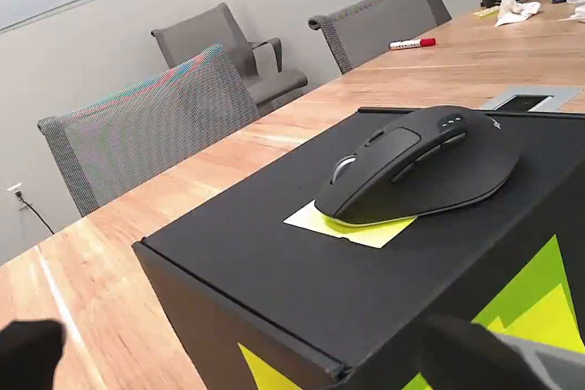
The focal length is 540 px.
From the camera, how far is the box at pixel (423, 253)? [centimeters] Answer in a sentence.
The camera is 23.4 centimetres from the box at pixel (423, 253).

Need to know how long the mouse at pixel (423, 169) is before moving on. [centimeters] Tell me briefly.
About 9.2 centimetres, I think.

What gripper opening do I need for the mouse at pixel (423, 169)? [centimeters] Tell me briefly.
Around 5.4 centimetres, I'd say.

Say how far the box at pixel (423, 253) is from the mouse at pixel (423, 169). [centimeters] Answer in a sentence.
They're about 5.2 centimetres apart.

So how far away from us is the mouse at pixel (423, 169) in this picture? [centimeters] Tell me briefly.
About 26.8 centimetres from the camera.

